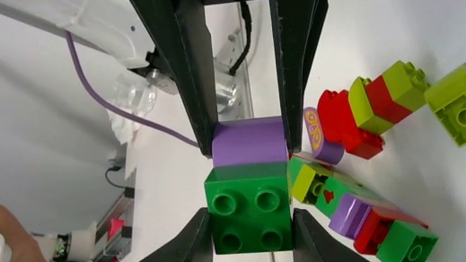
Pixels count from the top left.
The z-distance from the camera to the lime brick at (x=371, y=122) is 31 centimeters.
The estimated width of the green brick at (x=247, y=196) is 3 centimeters.
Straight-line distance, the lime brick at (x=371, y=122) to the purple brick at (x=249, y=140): 19 centimeters.
